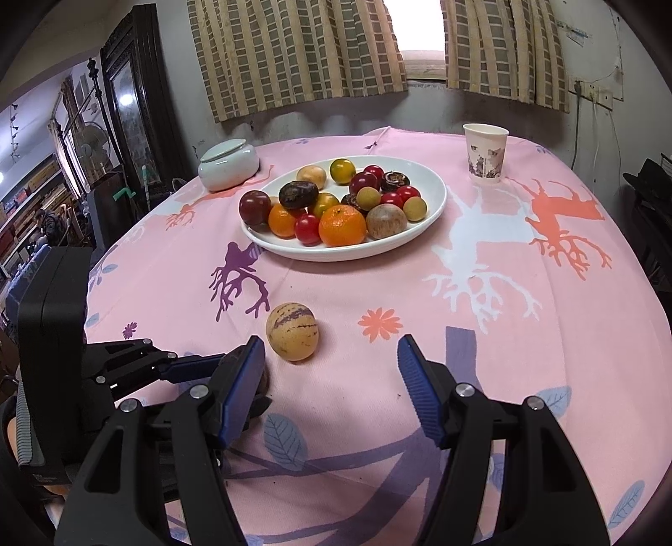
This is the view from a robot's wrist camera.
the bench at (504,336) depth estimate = 6.2 in
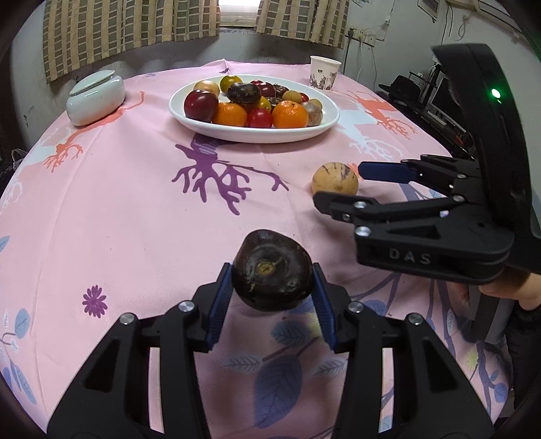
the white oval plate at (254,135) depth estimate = 8.0 in
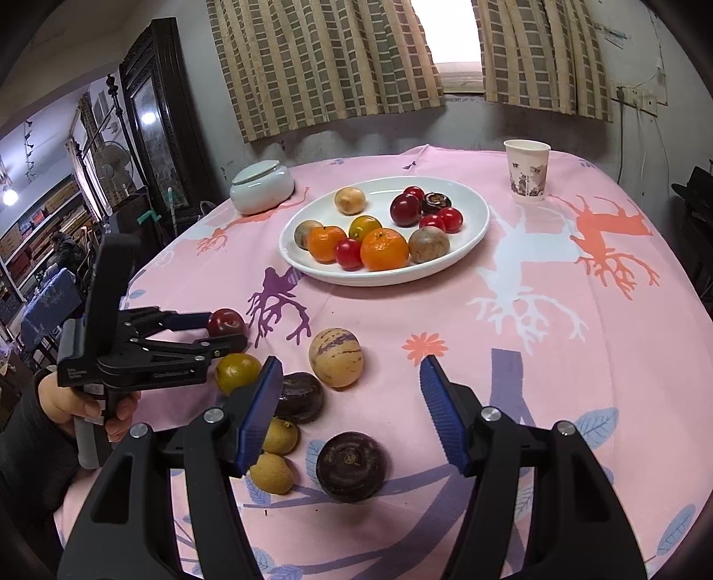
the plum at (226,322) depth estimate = 9.2 in
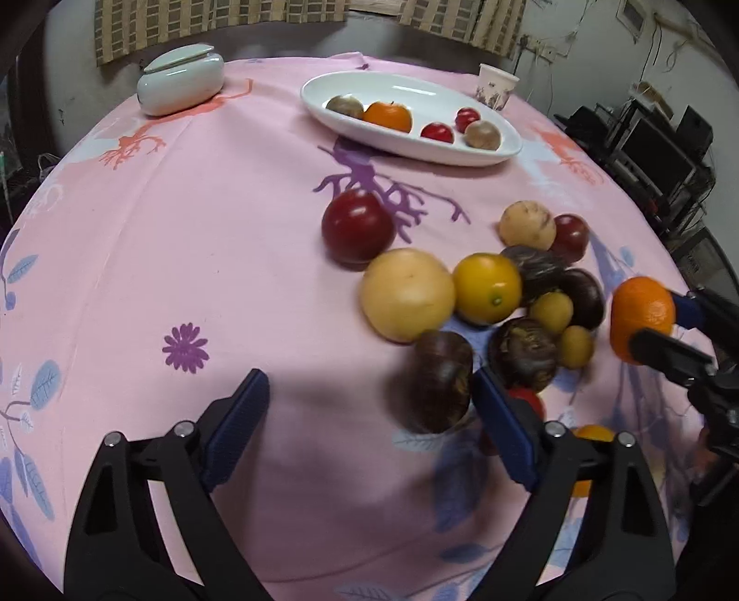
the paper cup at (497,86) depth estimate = 13.4 in
